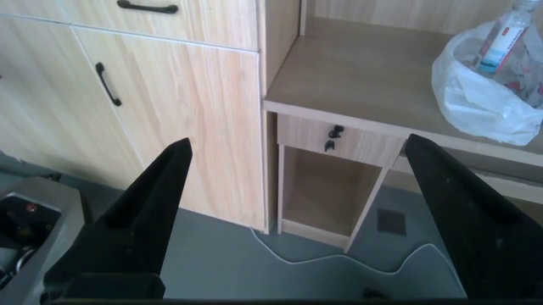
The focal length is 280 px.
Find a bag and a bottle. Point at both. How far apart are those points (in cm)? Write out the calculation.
Bag: at (481, 107), depth ≈ 47.2 cm
Bottle: at (513, 22), depth ≈ 51.8 cm
Offset across the image ≈ 19.2 cm
Depth offset = 51.8 - 47.2 = 4.6 cm
Straight-line distance = √(offset across the image² + depth offset²) = √(19.2² + 4.6²) = 19.7 cm
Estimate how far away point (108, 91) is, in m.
0.66
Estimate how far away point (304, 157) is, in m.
1.14
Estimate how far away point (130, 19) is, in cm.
52.7
